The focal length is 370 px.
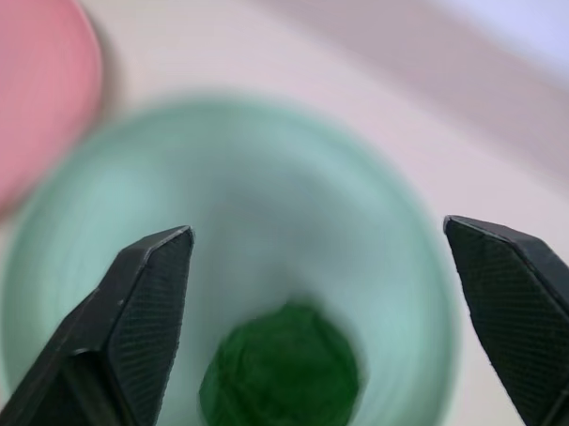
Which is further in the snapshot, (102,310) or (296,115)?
(296,115)

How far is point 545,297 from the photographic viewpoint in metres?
0.064

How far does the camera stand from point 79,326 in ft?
0.194

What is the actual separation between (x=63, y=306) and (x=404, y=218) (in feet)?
0.576

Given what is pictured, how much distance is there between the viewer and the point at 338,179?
0.207 meters

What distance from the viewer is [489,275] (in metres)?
0.081

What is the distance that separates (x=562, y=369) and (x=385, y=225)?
145 millimetres

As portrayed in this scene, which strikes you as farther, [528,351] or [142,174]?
[142,174]

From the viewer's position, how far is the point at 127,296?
2.50 inches

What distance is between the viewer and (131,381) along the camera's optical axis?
0.208 feet

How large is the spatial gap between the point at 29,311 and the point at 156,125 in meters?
0.101

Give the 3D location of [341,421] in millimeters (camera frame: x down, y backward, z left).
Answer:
(83, -146, -23)

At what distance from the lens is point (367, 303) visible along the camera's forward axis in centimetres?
18.2

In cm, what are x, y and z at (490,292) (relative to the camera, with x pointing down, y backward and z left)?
(1.7, -8.0, -4.5)

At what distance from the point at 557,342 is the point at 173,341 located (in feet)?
0.242

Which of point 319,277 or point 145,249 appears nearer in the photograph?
point 145,249

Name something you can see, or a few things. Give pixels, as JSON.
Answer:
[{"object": "bumpy dark-green ball", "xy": [280, 373]}]

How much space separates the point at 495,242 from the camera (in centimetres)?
7.9
